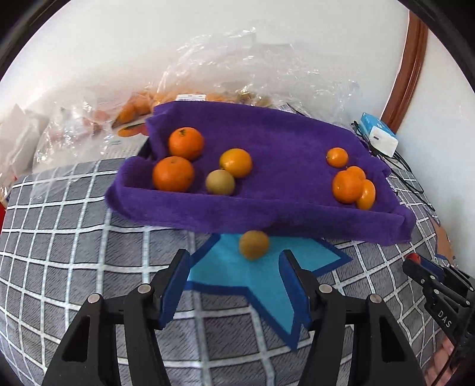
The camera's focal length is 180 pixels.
Measured in 3D, the distance from the grey white-checked cover located at (103, 246) to the small greenish-brown round fruit located at (254, 243) is 134 mm.
In reality, the small greenish-brown round fruit located at (254, 243) is 25 mm wide.
Looking at the grey white-checked cover and the purple towel, what sits nearer the lens is the grey white-checked cover.
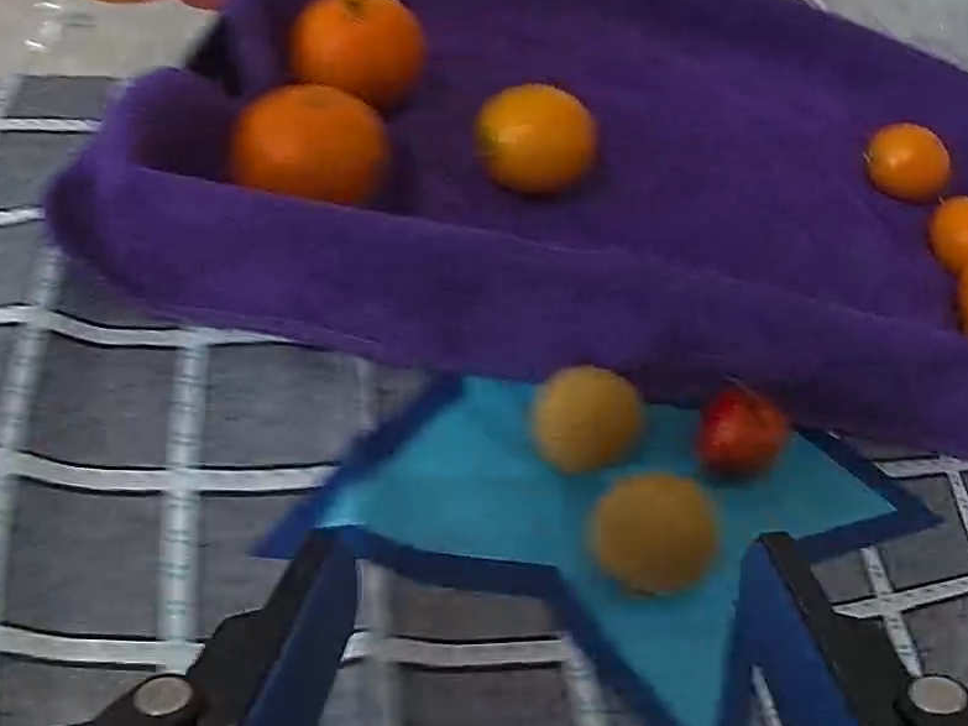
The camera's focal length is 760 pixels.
Measured in 3D, the distance from the small red fruit located at (743, 432) to the small orange fruit located at (310, 141) is 127 mm.
